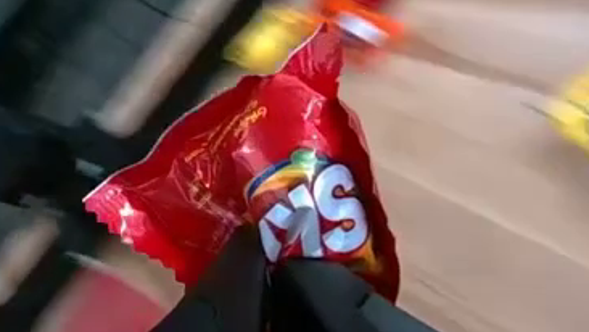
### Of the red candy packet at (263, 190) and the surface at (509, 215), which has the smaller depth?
the red candy packet at (263, 190)

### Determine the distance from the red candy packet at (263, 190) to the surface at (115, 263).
45.5 cm

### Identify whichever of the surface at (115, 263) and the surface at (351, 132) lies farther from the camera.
the surface at (115, 263)

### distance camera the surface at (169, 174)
11.6 cm

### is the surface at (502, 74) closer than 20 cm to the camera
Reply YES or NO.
NO

